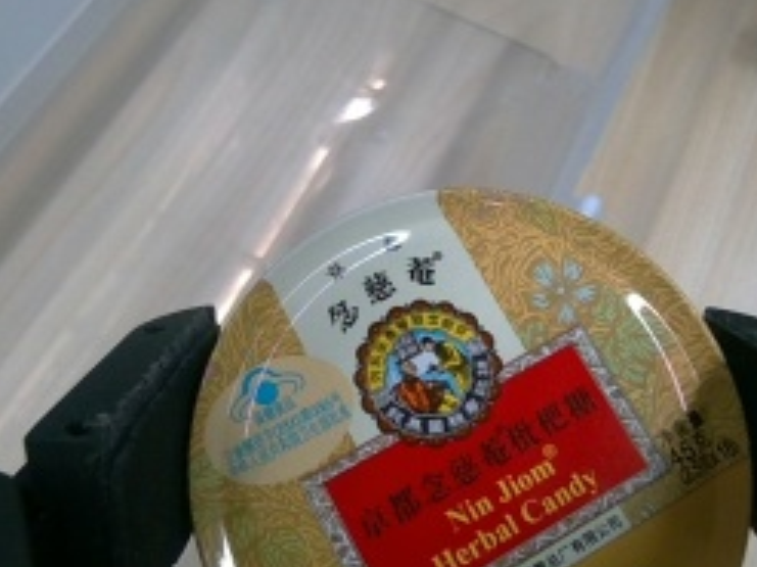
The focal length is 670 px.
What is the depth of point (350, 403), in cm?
7.8
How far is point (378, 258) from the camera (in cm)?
8.1
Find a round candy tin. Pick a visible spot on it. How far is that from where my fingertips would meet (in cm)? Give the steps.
Where the fingertips would meet: pixel (455, 351), depth ≈ 11.4 cm
Round candy tin: pixel (473, 455), depth ≈ 7.7 cm
Forward = object depth − fingertip depth = 7.7 − 11.4 = -3.7 cm
Right of the fingertips ≈ -0.1 cm
Down from the fingertips ≈ 1.0 cm
Straight-line distance = √(forward² + right² + down²) = √((-3.7)² + (-0.1)² + 1.0²) = 3.8 cm
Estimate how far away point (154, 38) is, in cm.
29.0
